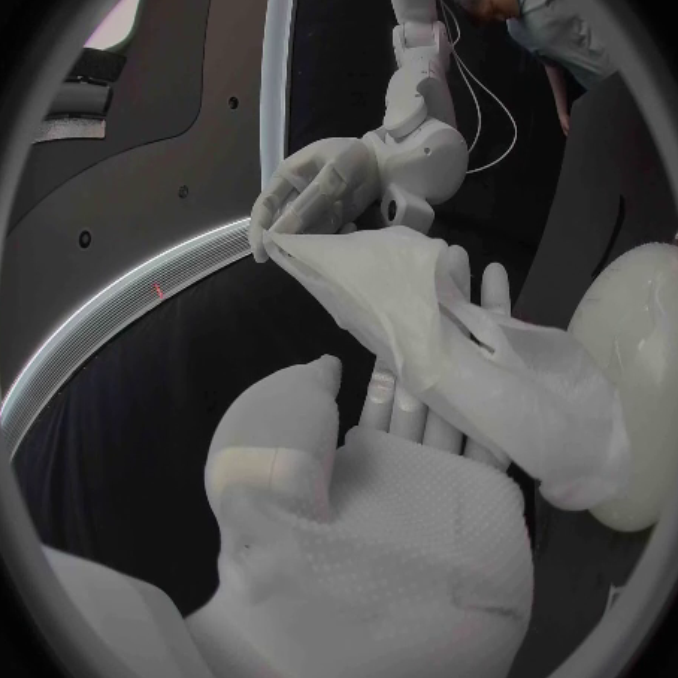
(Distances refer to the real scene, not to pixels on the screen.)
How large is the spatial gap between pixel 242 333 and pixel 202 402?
0.314 metres

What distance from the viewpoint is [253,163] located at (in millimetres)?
1084

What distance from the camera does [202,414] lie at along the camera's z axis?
611 millimetres

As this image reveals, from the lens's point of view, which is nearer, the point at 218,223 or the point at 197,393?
the point at 197,393

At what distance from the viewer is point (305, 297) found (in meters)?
1.052

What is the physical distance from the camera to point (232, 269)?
4.031ft

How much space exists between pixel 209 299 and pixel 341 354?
2.643ft

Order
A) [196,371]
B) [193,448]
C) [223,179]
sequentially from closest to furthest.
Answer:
[193,448] < [196,371] < [223,179]

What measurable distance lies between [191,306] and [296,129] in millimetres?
1161

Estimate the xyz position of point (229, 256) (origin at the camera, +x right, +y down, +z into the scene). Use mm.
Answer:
(-782, -467, 1279)

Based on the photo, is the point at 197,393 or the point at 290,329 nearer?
the point at 197,393

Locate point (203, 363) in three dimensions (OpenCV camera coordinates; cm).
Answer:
(-56.9, 8.4, 74.7)

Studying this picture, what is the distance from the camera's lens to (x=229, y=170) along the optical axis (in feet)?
3.272

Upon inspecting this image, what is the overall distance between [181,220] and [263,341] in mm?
838

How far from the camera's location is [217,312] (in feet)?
3.115

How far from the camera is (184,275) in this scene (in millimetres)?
1069

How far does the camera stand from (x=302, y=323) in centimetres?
93.1

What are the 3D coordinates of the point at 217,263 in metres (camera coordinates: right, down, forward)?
(-0.846, -0.414, 1.229)

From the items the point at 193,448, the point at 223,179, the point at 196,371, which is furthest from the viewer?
the point at 223,179

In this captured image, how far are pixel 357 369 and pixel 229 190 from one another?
3.916 ft

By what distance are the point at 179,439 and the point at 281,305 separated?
0.670 m

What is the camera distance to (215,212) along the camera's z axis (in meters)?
1.074

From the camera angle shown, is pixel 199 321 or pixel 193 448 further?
pixel 199 321
